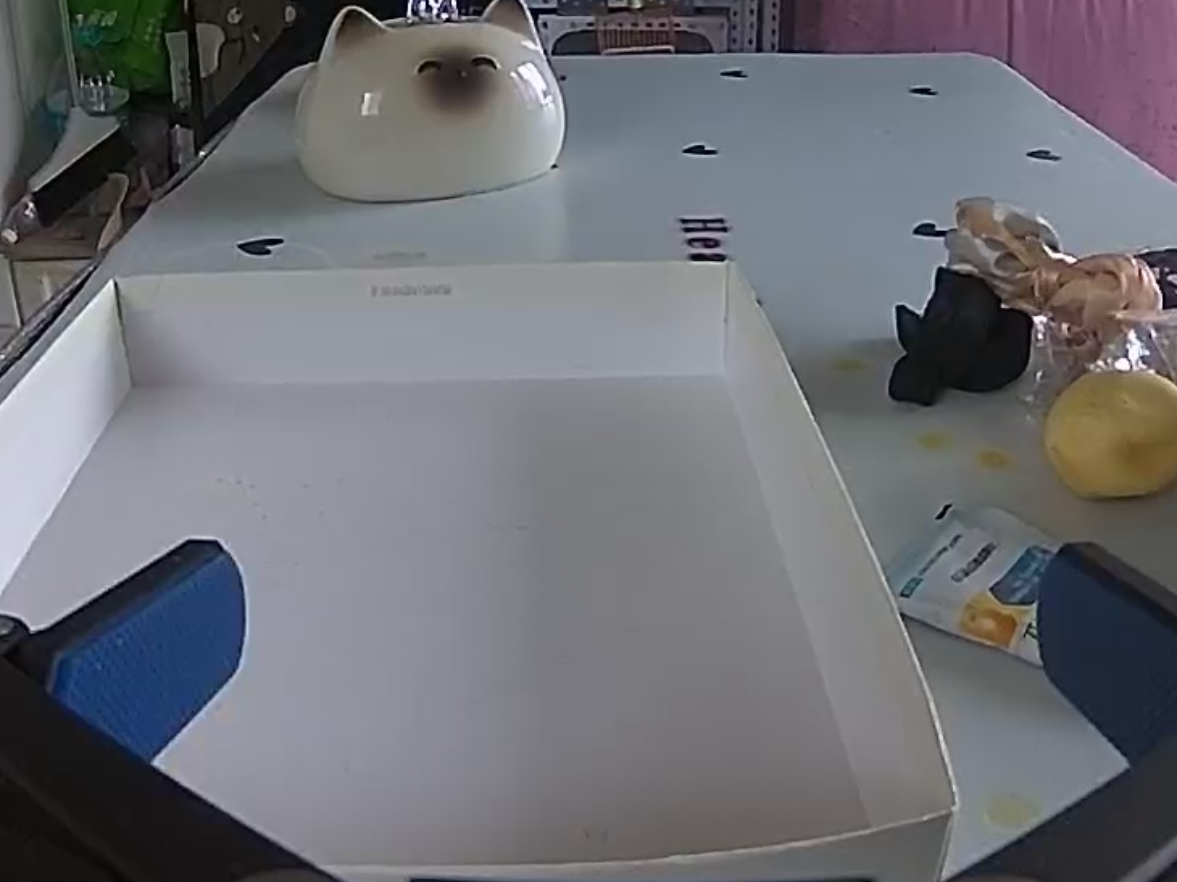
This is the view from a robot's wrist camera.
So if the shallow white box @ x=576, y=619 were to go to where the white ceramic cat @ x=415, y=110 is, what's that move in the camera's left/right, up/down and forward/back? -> Left: 11.8 centimeters, up: 20.4 centimeters, forward: 37.1 centimeters
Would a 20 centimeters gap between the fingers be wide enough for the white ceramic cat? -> Yes
